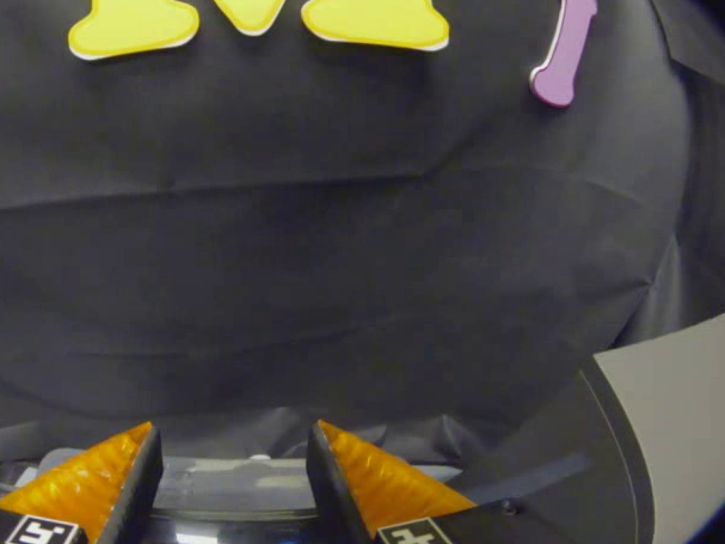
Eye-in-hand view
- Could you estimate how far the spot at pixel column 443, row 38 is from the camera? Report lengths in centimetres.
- 35.9 centimetres
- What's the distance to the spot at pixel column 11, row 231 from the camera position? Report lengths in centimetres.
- 32.1 centimetres
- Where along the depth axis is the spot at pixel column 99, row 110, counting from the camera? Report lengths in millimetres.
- 294 millimetres
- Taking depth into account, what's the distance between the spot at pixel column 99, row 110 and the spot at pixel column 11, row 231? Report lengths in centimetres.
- 20.6 centimetres
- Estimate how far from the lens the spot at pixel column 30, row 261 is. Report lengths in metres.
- 0.356 metres
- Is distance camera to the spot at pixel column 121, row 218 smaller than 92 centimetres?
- Yes
